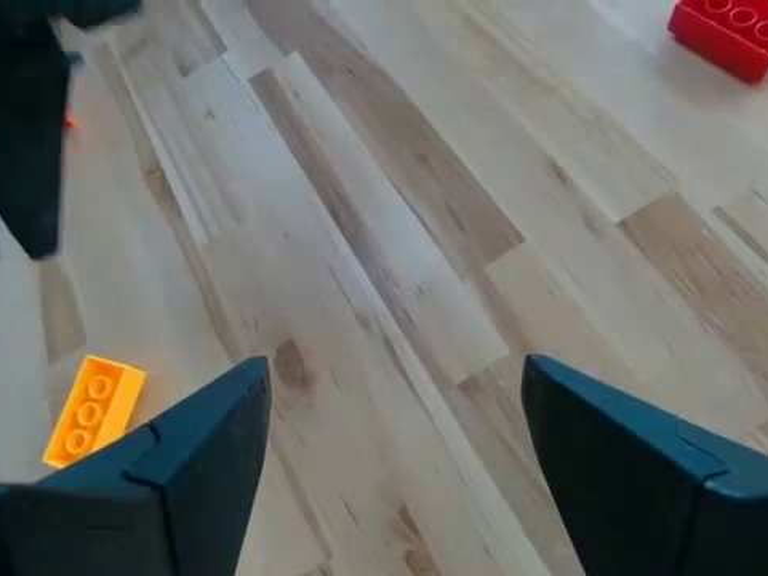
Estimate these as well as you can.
Is the x-value of the orange block at pixel (109,381) larger than that of the red block at pixel (746,34) in the image?
[a] no [b] yes
Answer: [a] no
Which direction, right or left, would you tug the red block at pixel (746,34) to get it nearer the middle of the image?
[a] right [b] left
Answer: [b] left
